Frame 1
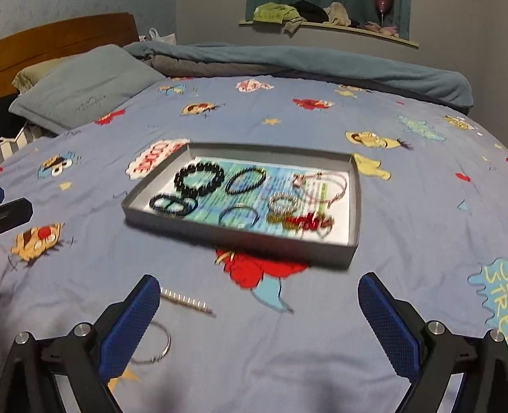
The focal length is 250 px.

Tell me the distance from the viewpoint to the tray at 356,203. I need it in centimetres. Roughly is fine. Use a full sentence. The camera's distance to the tray at 356,203 comes out to 28 centimetres.
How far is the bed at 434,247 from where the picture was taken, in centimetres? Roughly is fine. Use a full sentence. From where the picture was taken, the bed at 434,247 is about 25 centimetres away.
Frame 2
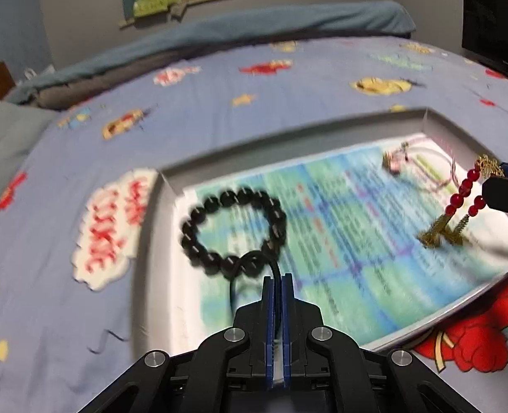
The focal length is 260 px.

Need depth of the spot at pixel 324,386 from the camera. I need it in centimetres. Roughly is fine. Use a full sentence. From where the picture was taken, the spot at pixel 324,386 is about 6 centimetres away.
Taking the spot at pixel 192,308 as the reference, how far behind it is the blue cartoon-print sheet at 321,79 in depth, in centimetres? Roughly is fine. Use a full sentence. The depth gap between the spot at pixel 192,308 and the farther blue cartoon-print sheet at 321,79 is 27 centimetres.
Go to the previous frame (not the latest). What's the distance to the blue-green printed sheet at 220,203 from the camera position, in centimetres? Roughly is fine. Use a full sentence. Measured from the camera, the blue-green printed sheet at 220,203 is 34 centimetres away.
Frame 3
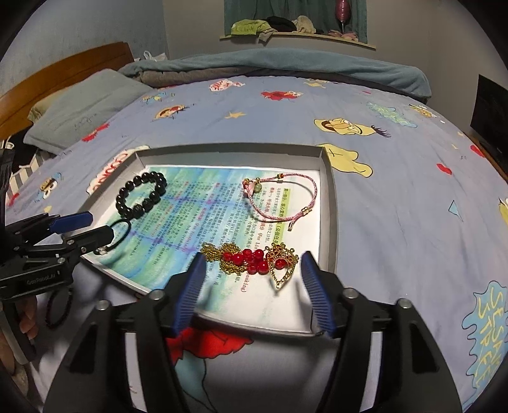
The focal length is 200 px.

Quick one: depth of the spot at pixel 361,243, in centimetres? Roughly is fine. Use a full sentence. The spot at pixel 361,243 lies at roughly 16 centimetres from the camera.
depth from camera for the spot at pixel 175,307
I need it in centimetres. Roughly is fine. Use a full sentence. Seen from the camera, the spot at pixel 175,307 lies at a depth of 7 centimetres.
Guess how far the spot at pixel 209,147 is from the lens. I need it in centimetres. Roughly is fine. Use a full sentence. From the viewpoint of this photo, the spot at pixel 209,147 is 24 centimetres away.
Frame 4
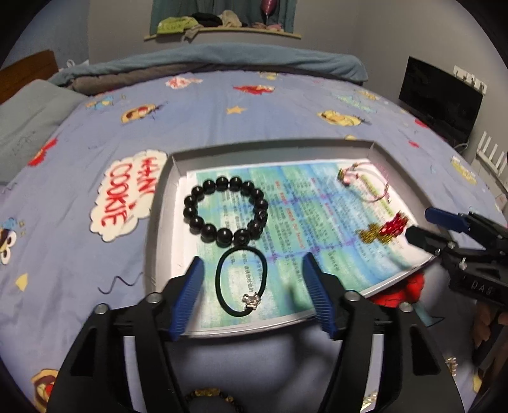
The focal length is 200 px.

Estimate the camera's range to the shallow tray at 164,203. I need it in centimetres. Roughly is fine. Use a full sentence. Measured from the camera, the shallow tray at 164,203 is 18 centimetres away.
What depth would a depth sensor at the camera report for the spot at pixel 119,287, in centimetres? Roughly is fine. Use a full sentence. Relative to the camera, the spot at pixel 119,287 sits at a depth of 13 centimetres.
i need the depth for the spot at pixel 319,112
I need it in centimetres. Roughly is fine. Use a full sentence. In camera coordinates, the spot at pixel 319,112 has a depth of 42 centimetres.
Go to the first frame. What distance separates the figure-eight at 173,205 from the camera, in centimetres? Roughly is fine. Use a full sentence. The range from the camera to the figure-eight at 173,205 is 34 centimetres.
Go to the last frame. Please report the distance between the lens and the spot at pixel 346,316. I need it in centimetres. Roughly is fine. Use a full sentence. The spot at pixel 346,316 appears at a camera distance of 7 centimetres.
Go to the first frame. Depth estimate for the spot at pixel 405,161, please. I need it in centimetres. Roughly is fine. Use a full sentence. The range from the camera to the spot at pixel 405,161 is 41 centimetres.
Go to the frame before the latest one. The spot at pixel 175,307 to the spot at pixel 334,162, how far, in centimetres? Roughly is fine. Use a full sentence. Measured point to point, the spot at pixel 175,307 and the spot at pixel 334,162 are 25 centimetres apart.
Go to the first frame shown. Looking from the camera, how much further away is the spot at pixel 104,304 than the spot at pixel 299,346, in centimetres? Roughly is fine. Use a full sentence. Taking the spot at pixel 299,346 as the reference, the spot at pixel 104,304 is farther away by 4 centimetres.
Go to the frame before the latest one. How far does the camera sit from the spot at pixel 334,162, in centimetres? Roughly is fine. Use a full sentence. The picture puts the spot at pixel 334,162 at a depth of 25 centimetres.
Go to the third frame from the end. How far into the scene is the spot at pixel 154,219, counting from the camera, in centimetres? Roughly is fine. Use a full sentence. The distance between the lens and the spot at pixel 154,219 is 20 centimetres.
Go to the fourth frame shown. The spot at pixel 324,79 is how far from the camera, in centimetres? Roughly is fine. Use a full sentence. The spot at pixel 324,79 is at a depth of 79 centimetres.
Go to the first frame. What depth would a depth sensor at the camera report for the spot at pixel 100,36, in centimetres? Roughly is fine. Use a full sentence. Measured from the camera, the spot at pixel 100,36 is 106 centimetres away.
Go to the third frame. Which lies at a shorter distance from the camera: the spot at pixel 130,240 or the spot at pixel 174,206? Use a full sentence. Out of the spot at pixel 130,240 and the spot at pixel 174,206, closest to the camera is the spot at pixel 130,240.
